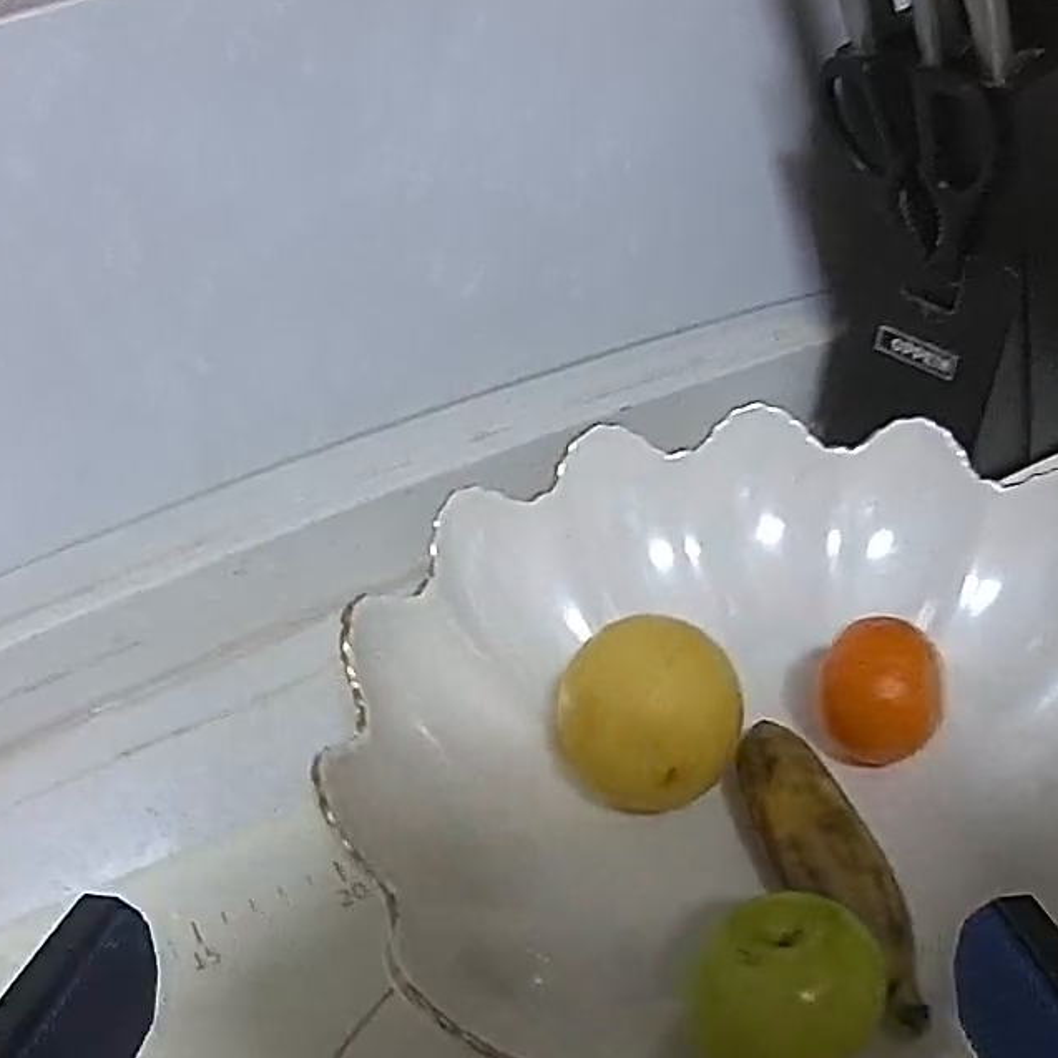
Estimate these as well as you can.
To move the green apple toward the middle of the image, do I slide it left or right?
Left.
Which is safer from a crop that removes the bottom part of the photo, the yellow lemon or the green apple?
The yellow lemon.
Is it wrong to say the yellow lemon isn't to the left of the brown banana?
Yes.
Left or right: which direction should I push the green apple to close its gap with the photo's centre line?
Left.
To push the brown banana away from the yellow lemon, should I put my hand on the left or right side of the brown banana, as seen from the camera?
Left.
